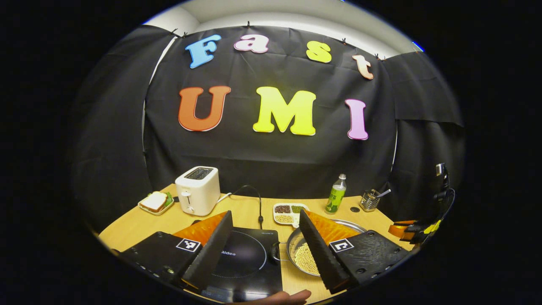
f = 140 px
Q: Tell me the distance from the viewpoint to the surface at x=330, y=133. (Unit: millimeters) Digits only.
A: 682
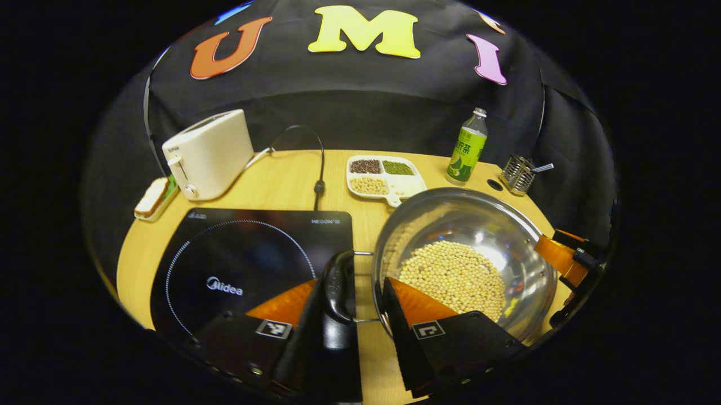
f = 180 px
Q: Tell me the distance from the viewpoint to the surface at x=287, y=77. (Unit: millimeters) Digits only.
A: 341
